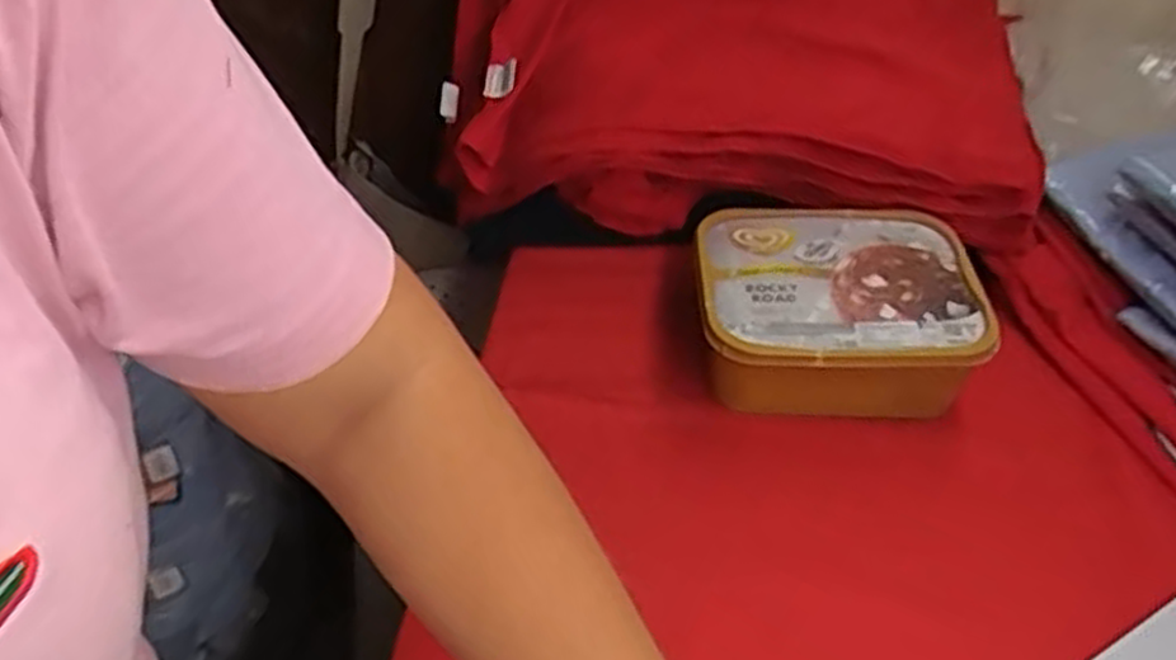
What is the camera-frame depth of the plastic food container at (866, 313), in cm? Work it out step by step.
Edges: (701, 315), (996, 315)
Real size across the view ≈ 21.8 cm
Size in pixels = 996 - 701 = 295 px
Focal length ≈ 930 px
Depth = focal length * real size / size in pixels = 930 * 21.8 / 295 = 68.7 cm
